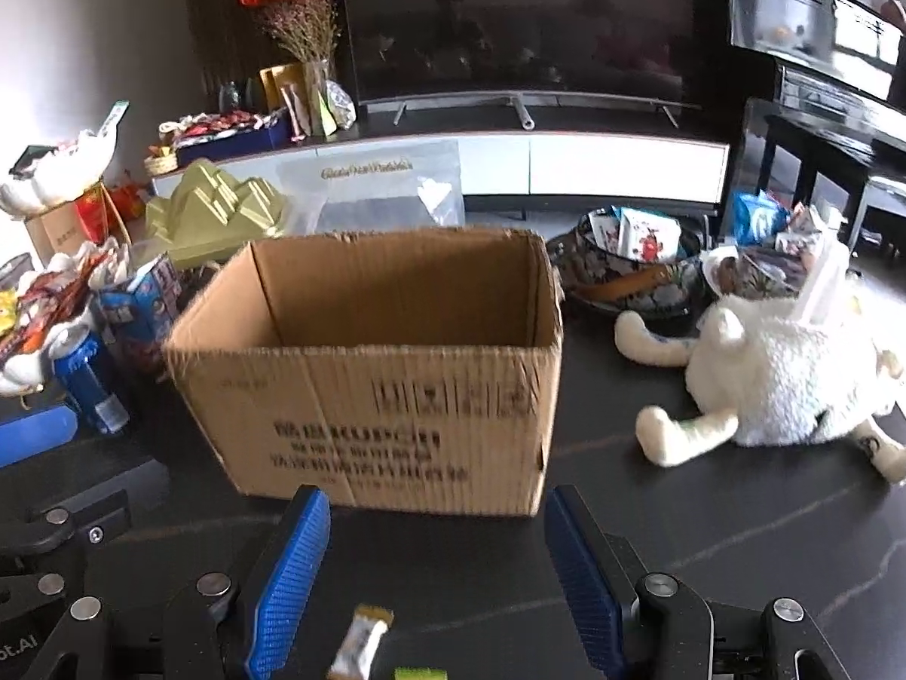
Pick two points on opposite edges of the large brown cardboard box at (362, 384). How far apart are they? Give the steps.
Physical size: about 20.3 cm
Edge pixels: (358, 506), (367, 234)
Size in the image = sqrt((367 - 358)^2 + (506 - 234)^2) = 272 px
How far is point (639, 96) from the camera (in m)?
1.326
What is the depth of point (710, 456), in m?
0.336
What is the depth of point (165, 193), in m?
1.354
